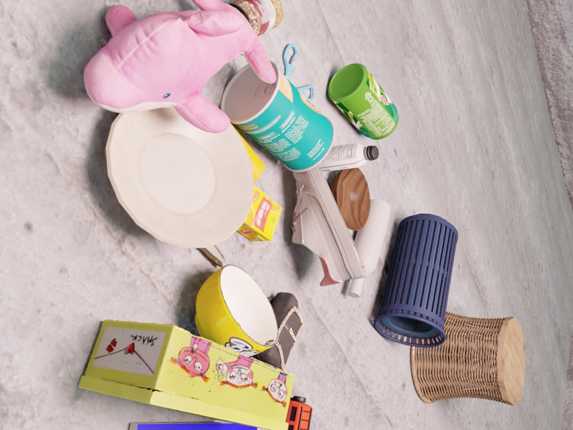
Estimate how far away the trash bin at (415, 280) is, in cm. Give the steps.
Edge pixels: (438, 216), (405, 344)
Physical size ≈ 27.1 cm
Size in the image = √((438 - 405)² + (344 - 216)²) = 132 px
Focal length ≈ 550 px
Distance from the camera = focal length · physical size / size in the image = 550 · 27.1 / 132 = 112.9 cm
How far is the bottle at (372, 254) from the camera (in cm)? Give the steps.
Edge pixels: (382, 200), (352, 297)
Physical size ≈ 19.0 cm
Size in the image = √((382 - 352)² + (297 - 200)²) = 102 px
Distance from the camera = focal length · physical size / size in the image = 550 · 19.0 / 102 = 102.5 cm
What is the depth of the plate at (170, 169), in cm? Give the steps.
Edge pixels: (108, 177), (253, 177)
Physical size ≈ 17.0 cm
Size in the image = 253 - 108 = 145 px
Distance from the camera = focal length · physical size / size in the image = 550 · 17.0 / 145 = 64.5 cm
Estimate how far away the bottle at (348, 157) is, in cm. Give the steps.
Edge pixels: (317, 165), (378, 156)
Physical size ≈ 10.4 cm
Size in the image = √((378 - 317)² + (165 - 156)²) = 62 px
Distance from the camera = focal length · physical size / size in the image = 550 · 10.4 / 62 = 92.3 cm
